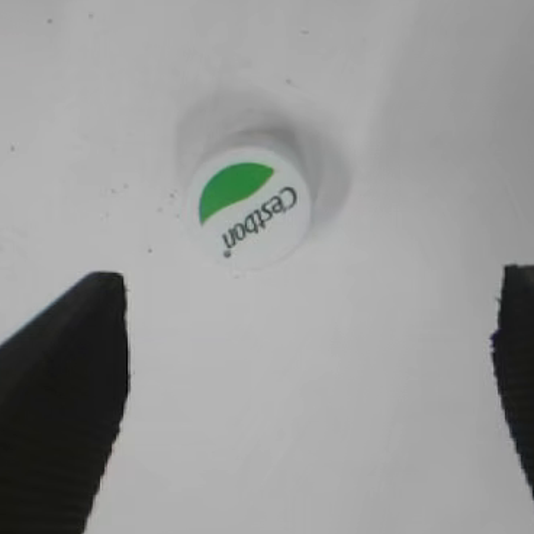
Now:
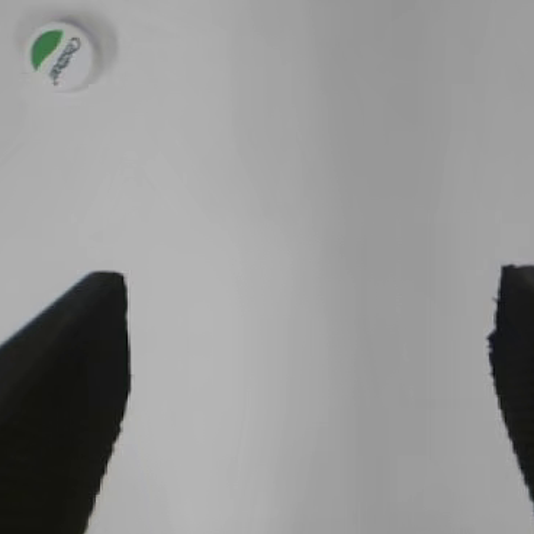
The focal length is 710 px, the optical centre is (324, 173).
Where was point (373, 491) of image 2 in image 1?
out of view
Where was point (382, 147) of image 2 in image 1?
out of view
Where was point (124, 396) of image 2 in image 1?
on the gripper
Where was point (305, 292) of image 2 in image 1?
out of view
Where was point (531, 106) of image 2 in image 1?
out of view
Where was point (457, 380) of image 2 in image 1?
out of view
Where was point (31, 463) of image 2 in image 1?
on the gripper
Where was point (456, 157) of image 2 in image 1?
out of view
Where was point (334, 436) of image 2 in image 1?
out of view
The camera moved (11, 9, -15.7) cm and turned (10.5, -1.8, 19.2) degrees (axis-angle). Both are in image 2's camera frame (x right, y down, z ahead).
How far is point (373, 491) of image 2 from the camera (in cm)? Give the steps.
In image 1: out of view, so can't triangulate
Depth by eye: about 34.1 cm
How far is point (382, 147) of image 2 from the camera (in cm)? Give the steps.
In image 1: out of view, so can't triangulate
Depth by eye: about 32.6 cm
